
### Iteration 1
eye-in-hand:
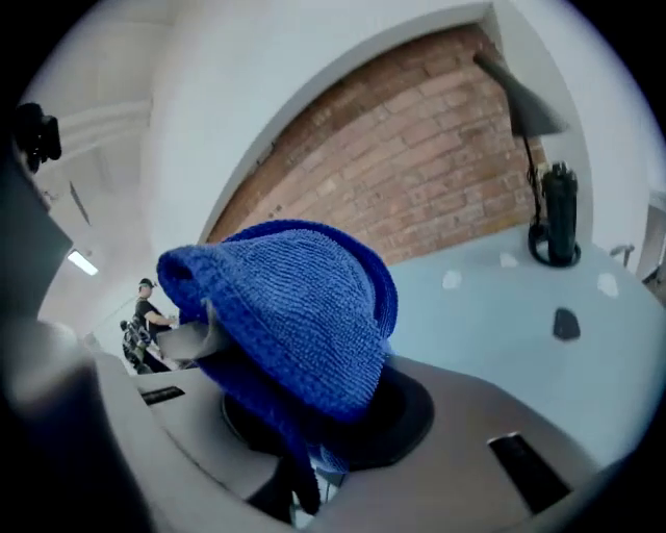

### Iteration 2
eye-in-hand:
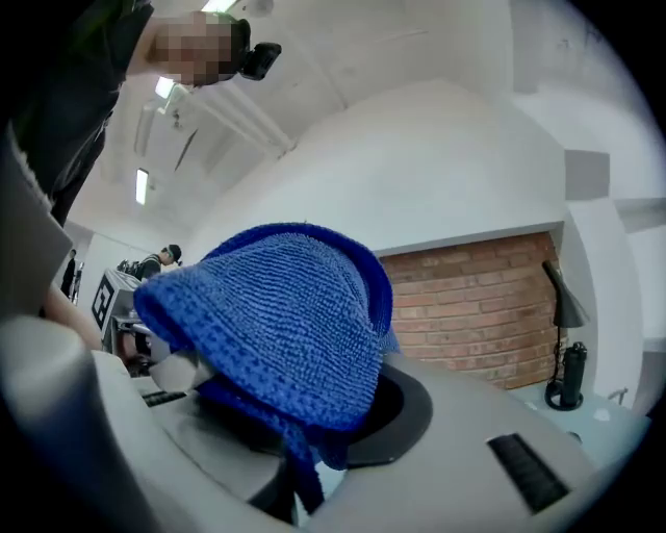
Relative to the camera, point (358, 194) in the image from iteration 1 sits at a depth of 533 millimeters.
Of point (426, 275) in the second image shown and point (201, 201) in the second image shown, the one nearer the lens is point (426, 275) in the second image shown.
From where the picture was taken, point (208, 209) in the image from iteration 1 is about 735 millimeters away.
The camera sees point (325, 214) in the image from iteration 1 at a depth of 629 millimeters.
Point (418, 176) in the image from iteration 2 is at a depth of 666 millimeters.
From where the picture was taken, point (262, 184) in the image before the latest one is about 667 millimeters away.
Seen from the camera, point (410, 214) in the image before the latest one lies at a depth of 497 millimeters.
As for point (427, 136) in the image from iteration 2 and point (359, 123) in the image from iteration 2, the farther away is point (359, 123) in the image from iteration 2.
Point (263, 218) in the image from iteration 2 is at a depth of 1314 millimeters.
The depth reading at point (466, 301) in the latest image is 540 millimeters.
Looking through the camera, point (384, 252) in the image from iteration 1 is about 606 millimeters away.
